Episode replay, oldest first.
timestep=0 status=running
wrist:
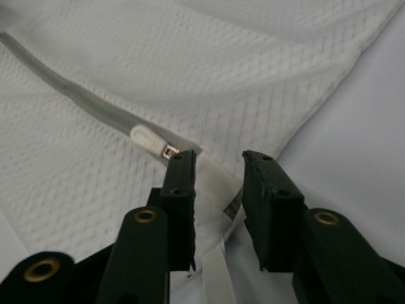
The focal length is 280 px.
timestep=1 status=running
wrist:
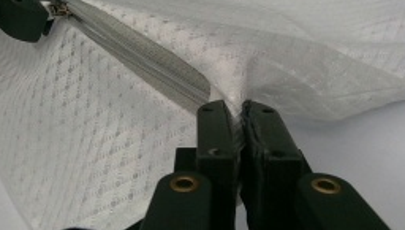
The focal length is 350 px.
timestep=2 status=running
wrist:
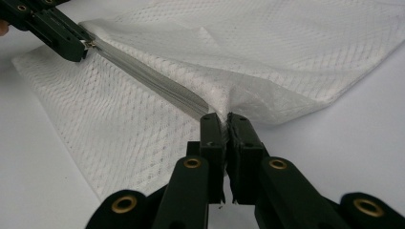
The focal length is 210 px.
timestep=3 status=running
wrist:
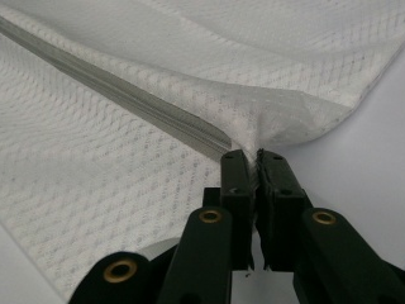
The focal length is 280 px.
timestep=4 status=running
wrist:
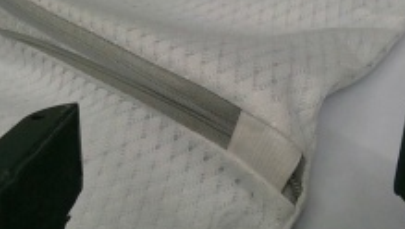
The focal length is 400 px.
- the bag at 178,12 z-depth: 194 millimeters.
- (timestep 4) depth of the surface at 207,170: 139 millimeters.
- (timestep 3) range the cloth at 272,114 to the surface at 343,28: 117 millimeters.
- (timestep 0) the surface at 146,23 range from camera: 231 millimeters.
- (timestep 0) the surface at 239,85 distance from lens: 173 millimeters.
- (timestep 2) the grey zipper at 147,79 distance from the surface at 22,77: 181 millimeters.
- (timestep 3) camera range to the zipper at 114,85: 173 millimeters.
